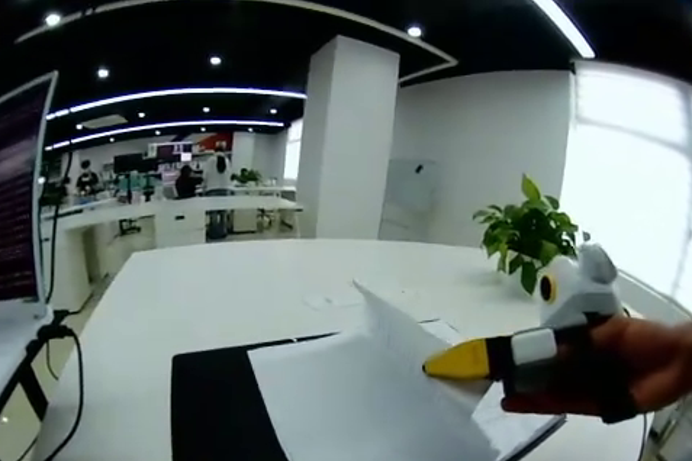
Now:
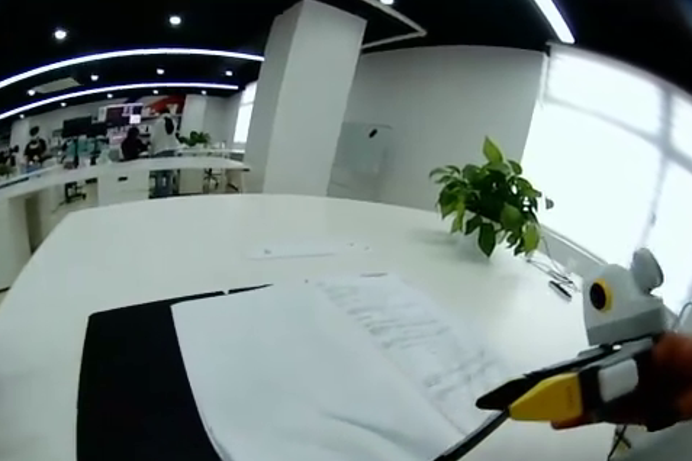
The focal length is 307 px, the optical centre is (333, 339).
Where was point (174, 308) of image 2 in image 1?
[251, 353]
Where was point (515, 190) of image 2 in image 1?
[554, 225]
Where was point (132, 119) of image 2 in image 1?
[183, 157]
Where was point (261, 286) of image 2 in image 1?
[327, 334]
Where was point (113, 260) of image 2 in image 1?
[187, 304]
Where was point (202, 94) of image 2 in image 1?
[249, 132]
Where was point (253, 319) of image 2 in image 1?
[321, 365]
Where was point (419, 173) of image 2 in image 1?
[465, 207]
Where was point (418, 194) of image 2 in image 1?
[466, 229]
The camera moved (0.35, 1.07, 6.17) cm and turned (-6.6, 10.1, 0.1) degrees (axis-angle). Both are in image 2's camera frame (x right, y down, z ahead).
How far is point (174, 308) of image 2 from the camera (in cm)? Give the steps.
Match in image 1: (251, 353)
Lens distortion: too large to triangulate
Depth by eye ~ 33.4 cm
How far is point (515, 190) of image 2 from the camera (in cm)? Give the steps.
Match in image 1: (554, 225)
Lens distortion: too large to triangulate
Depth by eye ~ 75.1 cm
